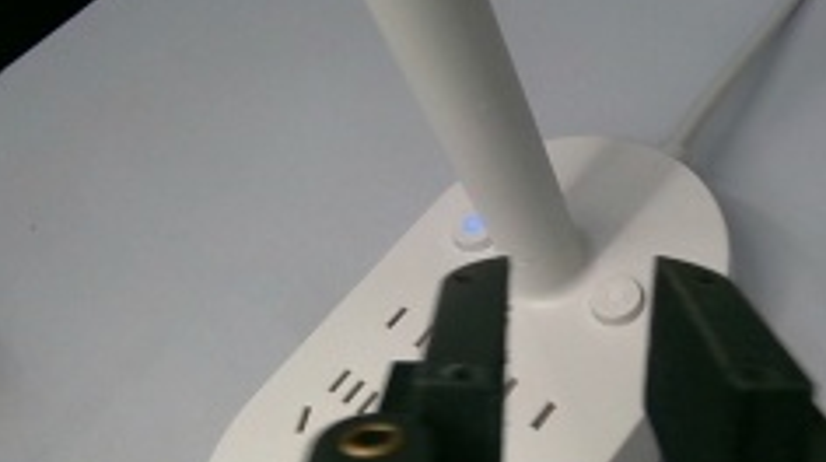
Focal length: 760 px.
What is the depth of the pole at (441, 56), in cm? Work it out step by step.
True size ≈ 2.1 cm
Endpoints: (403, 76), (497, 29)
Size in pixels = √((497 - 403)² + (76 - 29)²) = 105 px
Distance = focal length × true size / size in pixels = 760 × 2.1 / 105 = 15.2 cm
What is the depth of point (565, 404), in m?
0.188
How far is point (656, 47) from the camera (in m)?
0.298
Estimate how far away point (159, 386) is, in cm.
27.7
